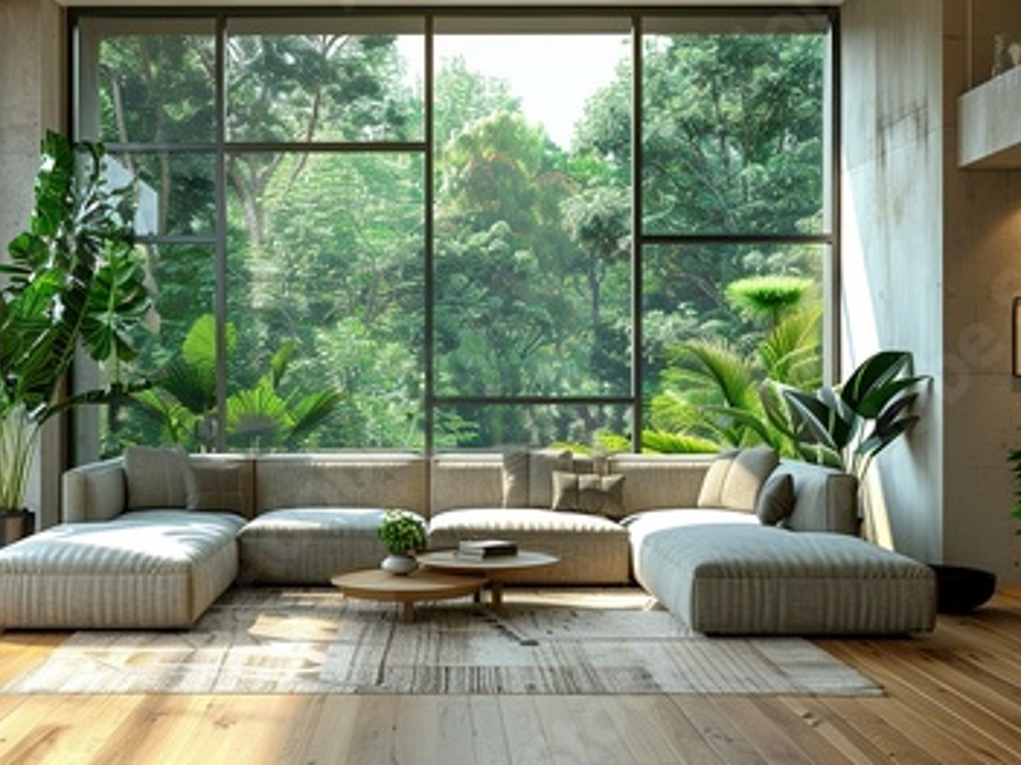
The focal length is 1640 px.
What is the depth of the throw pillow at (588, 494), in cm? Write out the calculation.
Opposite edges: (552, 493), (622, 495)
Real size ≈ 39.1 cm
Apparent size = √((622 - 552)² + (495 - 493)²) = 70 px
Distance from the camera = focal length · real size / apparent size = 1640 · 39.1 / 70 = 916.1 cm
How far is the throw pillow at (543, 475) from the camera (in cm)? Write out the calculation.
Opposite edges: (547, 449), (547, 509)
Real size ≈ 33.9 cm
Apparent size = 509 - 449 = 60 px
Distance from the camera = focal length · real size / apparent size = 1640 · 33.9 / 60 = 926.6 cm
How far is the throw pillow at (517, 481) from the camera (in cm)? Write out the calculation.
Opposite edges: (516, 447), (516, 508)
Real size ≈ 34.5 cm
Apparent size = 508 - 447 = 61 px
Distance from the camera = focal length · real size / apparent size = 1640 · 34.5 / 61 = 927.5 cm
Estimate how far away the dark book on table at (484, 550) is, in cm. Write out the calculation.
Opposite edges: (457, 549), (518, 549)
Real size ≈ 28.8 cm
Apparent size = 518 - 457 = 61 px
Distance from the camera = focal length · real size / apparent size = 1640 · 28.8 / 61 = 774.3 cm
